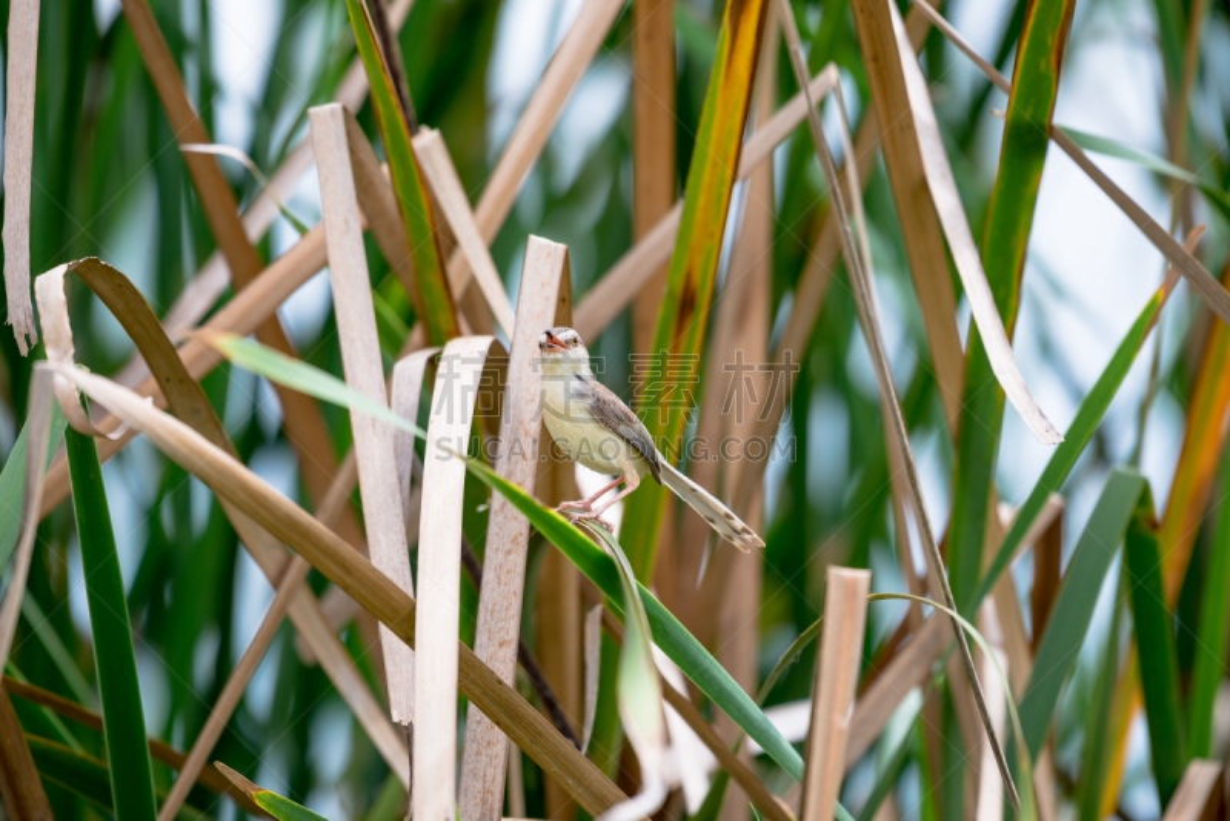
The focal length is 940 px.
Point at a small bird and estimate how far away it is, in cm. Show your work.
Position in the image: (614, 438)
Opposite edges: (538, 337), (741, 549)
Size in pixels = √((741 − 538)² + (549 − 337)²) = 294 px
Physical size ≈ 13.3 cm
Distance = focal length × physical size ÷ size in pixels = 940 × 13.3 ÷ 294 = 42.5 cm
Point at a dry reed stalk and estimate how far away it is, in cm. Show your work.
Position in the image: (363, 380)
Opposite edges: (326, 108), (409, 721)
Size in pixels = √((409 − 326)² + (721 − 108)²) = 619 px
Physical size ≈ 23.3 cm
Distance = focal length × physical size ÷ size in pixels = 940 × 23.3 ÷ 619 = 35.4 cm
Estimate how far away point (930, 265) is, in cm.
40.3
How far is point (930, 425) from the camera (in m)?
0.555
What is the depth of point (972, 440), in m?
0.387
